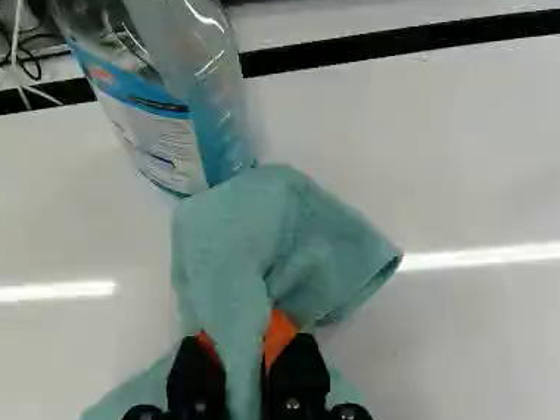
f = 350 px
how far away is the towel at column 268, row 230 from the camera in this shot
A) 4.7 cm
B) 2.7 cm
C) 14.3 cm
D) 8.2 cm
C)
How far is it from the towel at column 268, row 230 over to pixel column 75, row 226?
A) 4.9 cm
B) 19.7 cm
C) 9.9 cm
B)
Find the distance between pixel column 313, row 16 and the camera.
A) 53.4 cm
B) 111.5 cm
C) 36.9 cm
D) 77.2 cm
C)
For my depth test, please say which of pixel column 316, row 70 and pixel column 184, row 68 is the farther object.
A) pixel column 184, row 68
B) pixel column 316, row 70
B)
What's the depth of pixel column 75, row 226 in this frame?
A) 26.3 cm
B) 15.1 cm
A)
how far apart pixel column 184, row 68 and pixel column 176, row 383
A) 14.3 cm
B) 26.4 cm
A)
Which of pixel column 207, row 167 or pixel column 497, row 89 is the shorter distance from the camera?
A) pixel column 497, row 89
B) pixel column 207, row 167
B)
What distance is pixel column 176, row 383 from the camera at?
A) 19.5 cm
B) 11.0 cm
C) 6.3 cm
B)
